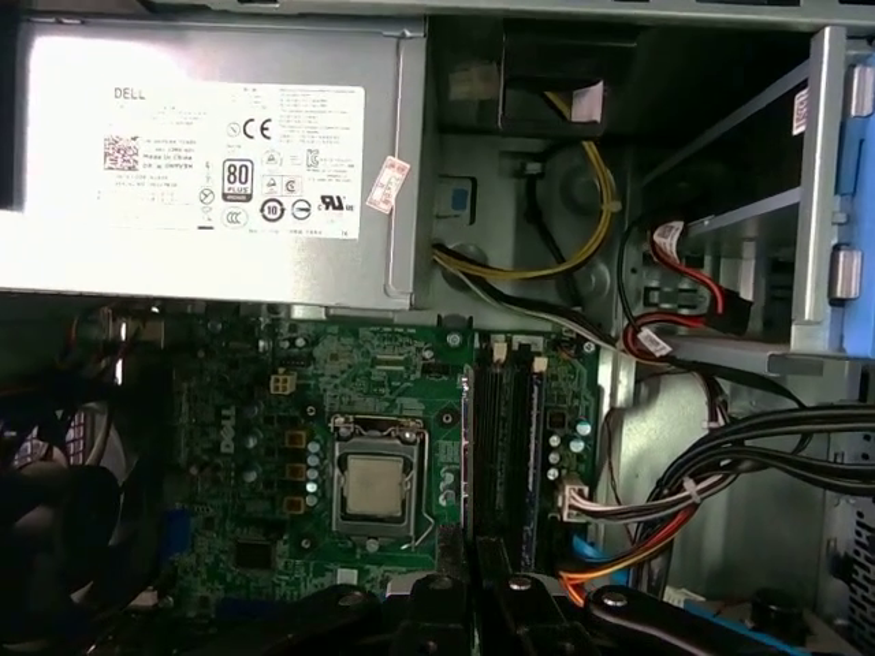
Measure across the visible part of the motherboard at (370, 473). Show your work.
Real size ≈ 21.1 cm
Opposite edges: (174, 464), (557, 483)
Size in pixels = √((557 - 174)² + (483 - 464)²) = 383 px
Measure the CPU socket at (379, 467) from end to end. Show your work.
Real size ≈ 6.6 cm
Opposite edges: (379, 417), (379, 537)
Size in pixels = 537 - 417 = 120 px
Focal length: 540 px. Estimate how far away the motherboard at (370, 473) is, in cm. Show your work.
Distance from the camera = focal length × real size / size in pixels = 540 × 21.1 / 383 = 29.7 cm
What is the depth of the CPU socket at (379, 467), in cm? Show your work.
Distance from the camera = focal length × real size / size in pixels = 540 × 6.6 / 120 = 29.7 cm
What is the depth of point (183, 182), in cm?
15.3
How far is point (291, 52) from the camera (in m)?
0.150
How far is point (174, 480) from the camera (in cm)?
30.0
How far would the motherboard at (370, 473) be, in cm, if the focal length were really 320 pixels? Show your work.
Distance from the camera = focal length × real size / size in pixels = 320 × 21.1 / 383 = 17.6 cm
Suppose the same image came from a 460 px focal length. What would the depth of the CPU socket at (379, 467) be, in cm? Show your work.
Distance from the camera = focal length × real size / size in pixels = 460 × 6.6 / 120 = 25.3 cm
